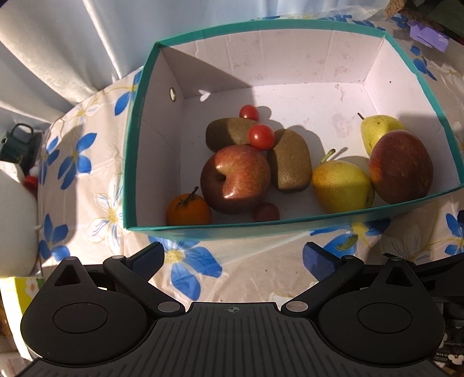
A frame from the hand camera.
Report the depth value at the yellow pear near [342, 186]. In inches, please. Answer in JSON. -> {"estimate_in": 6.8}
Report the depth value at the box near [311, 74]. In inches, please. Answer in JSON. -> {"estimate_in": 10.0}
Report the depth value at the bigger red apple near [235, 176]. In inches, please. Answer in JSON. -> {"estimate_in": 7.3}
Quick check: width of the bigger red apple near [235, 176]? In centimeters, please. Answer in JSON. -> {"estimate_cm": 6.5}
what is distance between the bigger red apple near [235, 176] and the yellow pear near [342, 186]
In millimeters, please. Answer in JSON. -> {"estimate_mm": 94}
